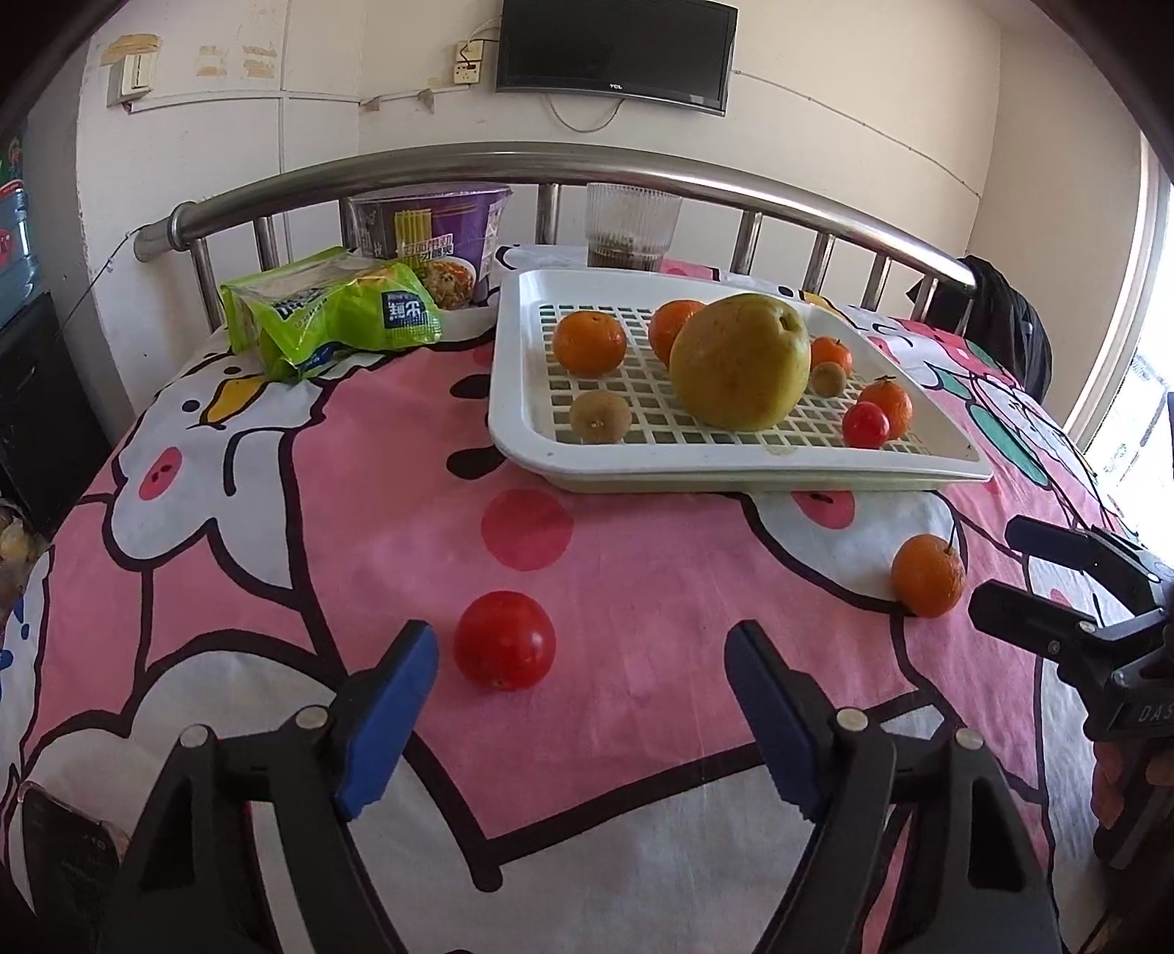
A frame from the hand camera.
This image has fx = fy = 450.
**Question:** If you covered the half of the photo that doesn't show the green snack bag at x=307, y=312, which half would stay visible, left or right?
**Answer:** left

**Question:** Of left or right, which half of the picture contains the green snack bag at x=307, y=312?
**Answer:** left

